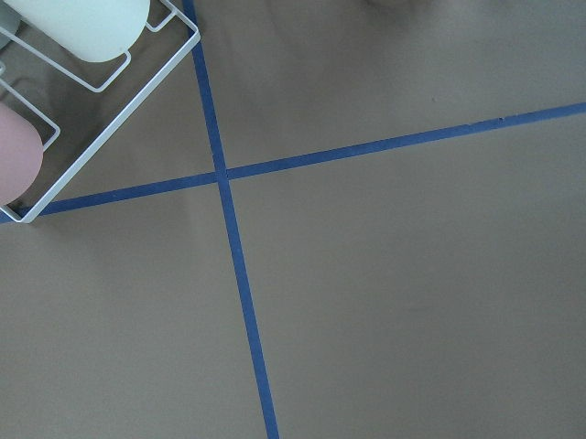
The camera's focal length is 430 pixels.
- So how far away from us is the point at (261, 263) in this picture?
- 37.7 centimetres.
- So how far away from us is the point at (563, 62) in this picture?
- 40.4 centimetres.
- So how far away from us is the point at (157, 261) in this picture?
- 37.1 centimetres.
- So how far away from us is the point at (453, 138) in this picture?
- 39.4 centimetres.
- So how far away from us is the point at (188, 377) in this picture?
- 36.7 centimetres.
